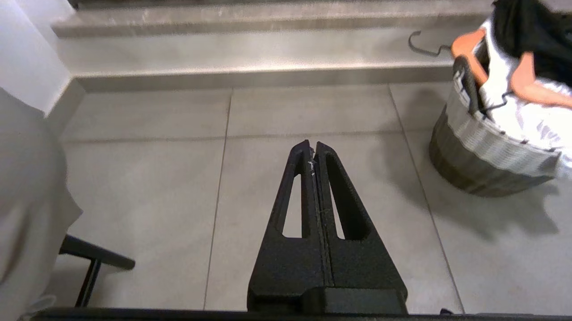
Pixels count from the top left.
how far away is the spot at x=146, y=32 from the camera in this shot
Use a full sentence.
From where the picture was taken, the spot at x=146, y=32 is about 0.877 m away.
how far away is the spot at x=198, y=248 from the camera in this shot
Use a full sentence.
From where the picture was taken, the spot at x=198, y=248 is about 0.738 m away.
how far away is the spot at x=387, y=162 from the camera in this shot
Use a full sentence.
From where the picture was taken, the spot at x=387, y=162 is about 0.877 m away.
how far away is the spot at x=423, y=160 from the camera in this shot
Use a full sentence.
From where the picture was taken, the spot at x=423, y=160 is about 0.880 m away.
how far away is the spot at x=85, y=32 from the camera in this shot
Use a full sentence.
From where the picture was taken, the spot at x=85, y=32 is about 0.868 m away.
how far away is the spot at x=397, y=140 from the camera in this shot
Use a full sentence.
From where the picture was taken, the spot at x=397, y=140 is about 0.925 m away.
